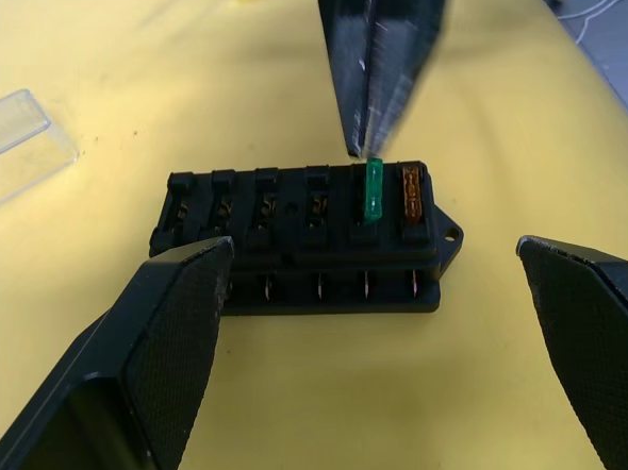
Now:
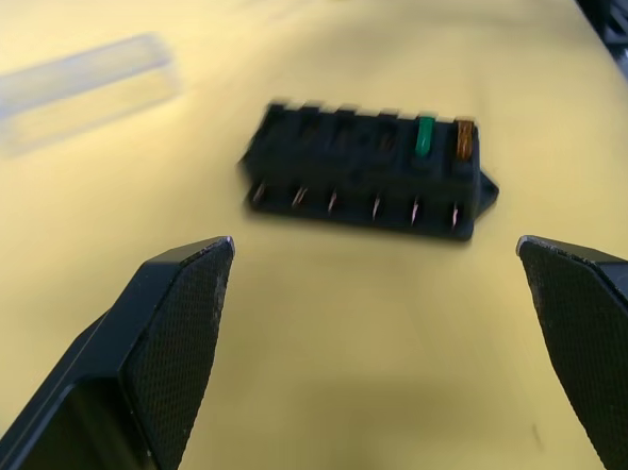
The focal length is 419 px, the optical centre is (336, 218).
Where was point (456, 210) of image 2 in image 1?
[415, 278]
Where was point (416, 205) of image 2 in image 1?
[367, 282]
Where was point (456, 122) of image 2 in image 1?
[399, 167]
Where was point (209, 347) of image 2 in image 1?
on the gripper
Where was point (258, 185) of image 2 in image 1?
hidden
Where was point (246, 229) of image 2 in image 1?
hidden
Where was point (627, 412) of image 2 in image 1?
on the gripper
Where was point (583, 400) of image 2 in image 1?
on the gripper
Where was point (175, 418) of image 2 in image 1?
on the gripper
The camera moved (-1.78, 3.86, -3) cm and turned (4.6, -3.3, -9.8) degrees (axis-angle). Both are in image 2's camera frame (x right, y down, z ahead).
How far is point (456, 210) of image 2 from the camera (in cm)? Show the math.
Match in image 1: (415, 278)
Lens distortion: small
Without the rotation = (415, 278) rotated by (-4.6, 3.3, 9.8) degrees = (427, 329)
Parallax in y = 329 − 210 = 119 px
Pixels from centre = 329 − 218 = 111 px
Depth = (focal length × move down − pixels from centre × move ahead) ÷ parallax = (419 × 3.86 − 111 × (-3)) ÷ 119 = (1617.34 − (-333)) ÷ 119 = 1950.34 ÷ 119 = 16.4 cm
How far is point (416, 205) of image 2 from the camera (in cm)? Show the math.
Match in image 1: (367, 282)
Lens distortion: small
Without the rotation = (367, 282) rotated by (-4.6, 3.3, 9.8) degrees = (377, 324)
Parallax in y = 324 − 205 = 119 px
Pixels from centre = 324 − 218 = 106 px
Depth = (focal length × move down − pixels from centre × move ahead) ÷ parallax = (419 × 3.86 − 106 × (-3)) ÷ 119 = (1617.34 − (-318)) ÷ 119 = 1935.34 ÷ 119 = 16.3 cm
